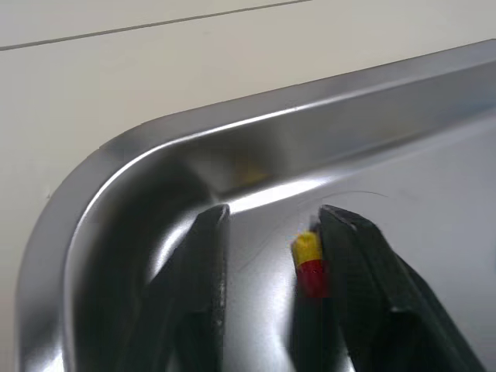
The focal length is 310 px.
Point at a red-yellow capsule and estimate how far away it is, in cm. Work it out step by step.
Location: (305, 248)
Endpoints: (304, 232), (313, 297)
Apparent size = sqrt((313 - 304)**2 + (297 - 232)**2) = 66 px
True size ~ 2.0 cm
Depth = focal length * true size / apparent size = 310 * 2.0 / 66 = 9.4 cm
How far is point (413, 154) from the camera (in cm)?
12.2
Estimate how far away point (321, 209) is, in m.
0.101
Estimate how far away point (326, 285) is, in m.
0.092
